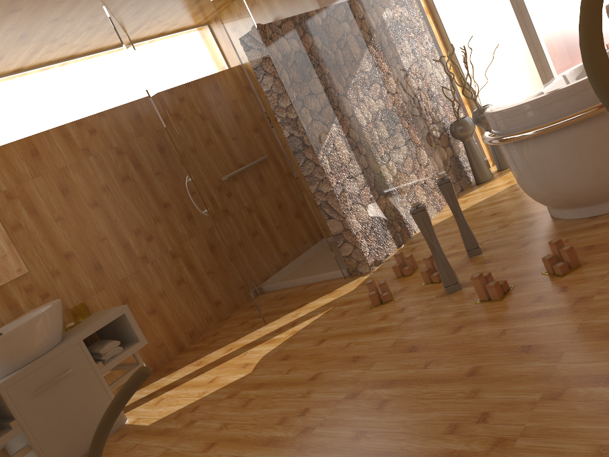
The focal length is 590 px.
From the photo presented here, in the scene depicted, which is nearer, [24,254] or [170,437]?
[170,437]

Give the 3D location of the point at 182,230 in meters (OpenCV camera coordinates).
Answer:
(-0.91, 0.02, 4.42)

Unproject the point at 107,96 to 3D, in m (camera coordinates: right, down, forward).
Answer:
(-1.46, -0.97, 4.39)

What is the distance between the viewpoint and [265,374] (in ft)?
10.0

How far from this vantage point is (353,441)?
2.09m

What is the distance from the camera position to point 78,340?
128 inches

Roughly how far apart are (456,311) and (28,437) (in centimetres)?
220

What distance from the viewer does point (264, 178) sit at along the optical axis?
16.7 ft

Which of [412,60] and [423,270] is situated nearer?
[423,270]

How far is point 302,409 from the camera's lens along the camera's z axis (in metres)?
2.50

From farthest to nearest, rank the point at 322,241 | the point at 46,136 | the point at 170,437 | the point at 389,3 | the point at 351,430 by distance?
the point at 322,241 > the point at 389,3 > the point at 46,136 > the point at 170,437 > the point at 351,430

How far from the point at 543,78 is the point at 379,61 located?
1.40 m

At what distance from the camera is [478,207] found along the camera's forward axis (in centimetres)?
420

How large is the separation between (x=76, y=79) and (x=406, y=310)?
288 cm

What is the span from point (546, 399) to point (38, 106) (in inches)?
142

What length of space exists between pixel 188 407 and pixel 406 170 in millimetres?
2294

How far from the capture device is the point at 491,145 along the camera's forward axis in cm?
493

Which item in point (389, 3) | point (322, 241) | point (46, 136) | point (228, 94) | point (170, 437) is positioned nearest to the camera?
point (170, 437)

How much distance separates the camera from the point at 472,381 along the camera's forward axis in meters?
2.11

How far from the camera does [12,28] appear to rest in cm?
320

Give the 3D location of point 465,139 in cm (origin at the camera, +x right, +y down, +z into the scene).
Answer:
(129, -71, 479)

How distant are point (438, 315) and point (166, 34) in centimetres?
338

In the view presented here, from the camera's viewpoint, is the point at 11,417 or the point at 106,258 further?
the point at 106,258
